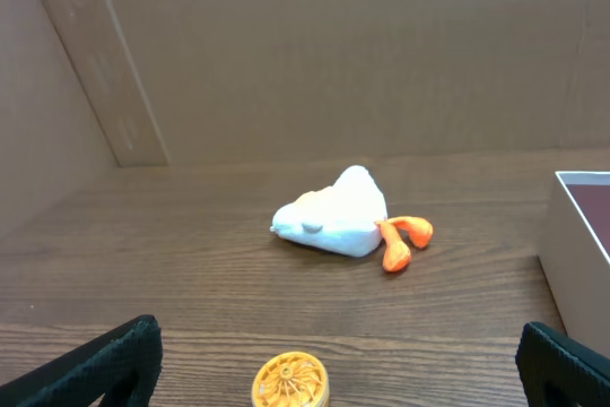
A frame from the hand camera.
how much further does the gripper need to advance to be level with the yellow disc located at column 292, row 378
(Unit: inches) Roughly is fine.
4 in
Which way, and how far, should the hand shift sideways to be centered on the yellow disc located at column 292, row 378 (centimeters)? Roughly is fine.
left: 3 cm
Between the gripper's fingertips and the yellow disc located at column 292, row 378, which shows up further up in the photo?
the gripper's fingertips
